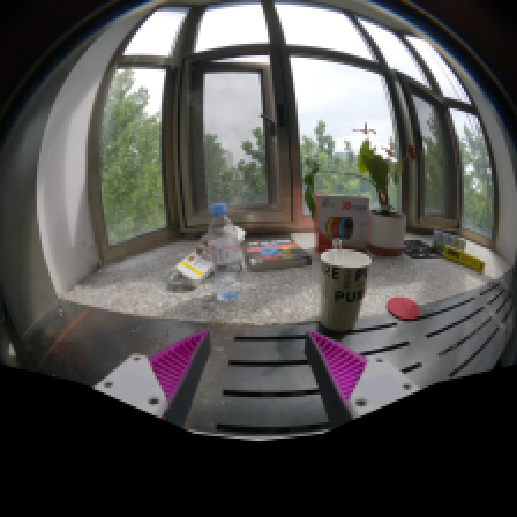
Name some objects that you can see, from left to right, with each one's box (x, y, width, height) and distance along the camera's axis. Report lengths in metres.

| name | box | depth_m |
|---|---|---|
| white power strip | [175, 245, 40, 41] | 0.543 |
| clear plastic water bottle | [208, 203, 34, 99] | 0.408 |
| book | [245, 235, 67, 35] | 0.704 |
| potted plant | [302, 157, 19, 62] | 0.636 |
| white and red box | [316, 194, 53, 58] | 0.680 |
| white printed cup | [321, 249, 51, 83] | 0.289 |
| potted plant | [358, 138, 57, 118] | 0.617 |
| red round coaster | [388, 298, 32, 23] | 0.354 |

